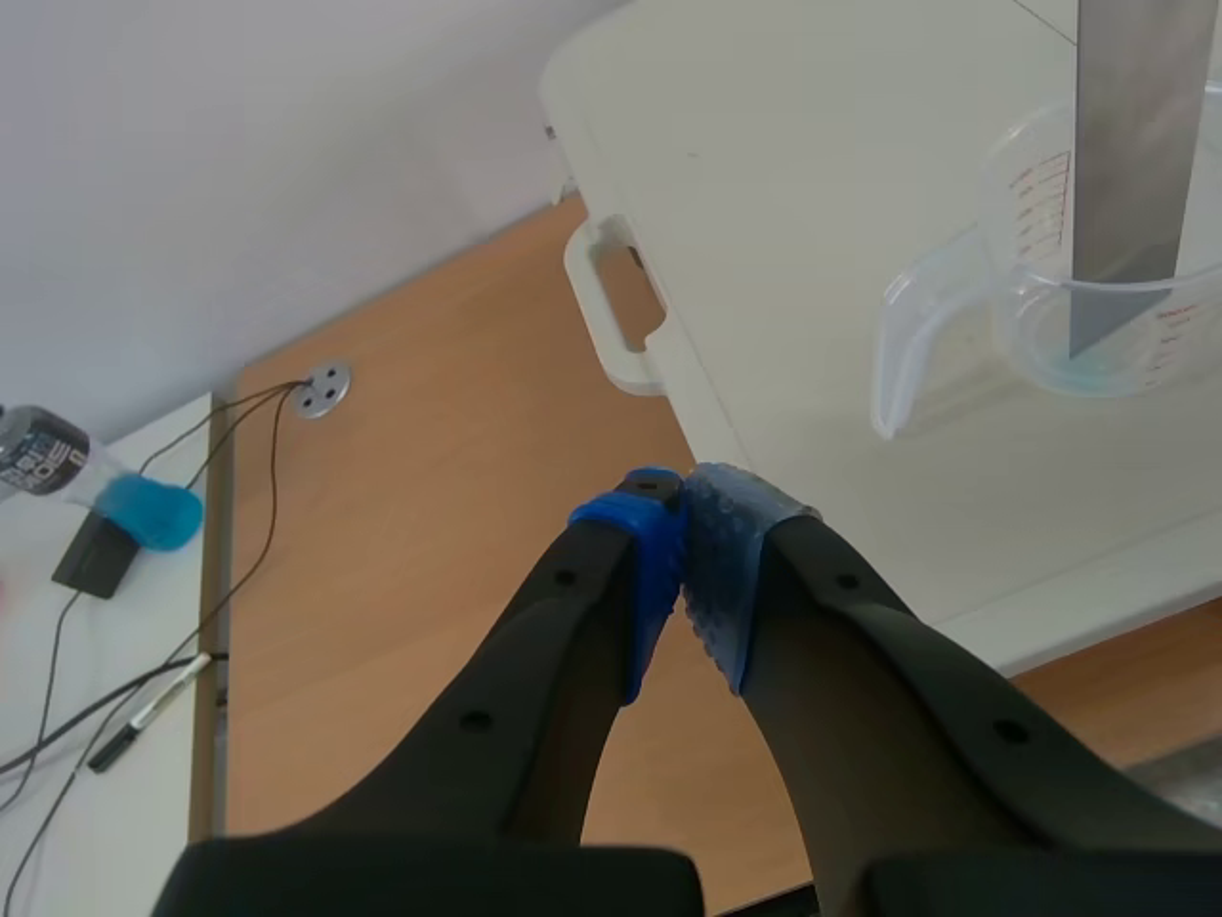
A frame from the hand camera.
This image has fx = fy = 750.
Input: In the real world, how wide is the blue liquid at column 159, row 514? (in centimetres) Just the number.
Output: 5.7
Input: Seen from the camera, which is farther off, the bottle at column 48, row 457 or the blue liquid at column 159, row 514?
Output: blue liquid
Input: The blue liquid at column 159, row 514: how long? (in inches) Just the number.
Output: 3.4
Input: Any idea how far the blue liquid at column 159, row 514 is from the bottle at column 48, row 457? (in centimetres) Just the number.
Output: 12.3
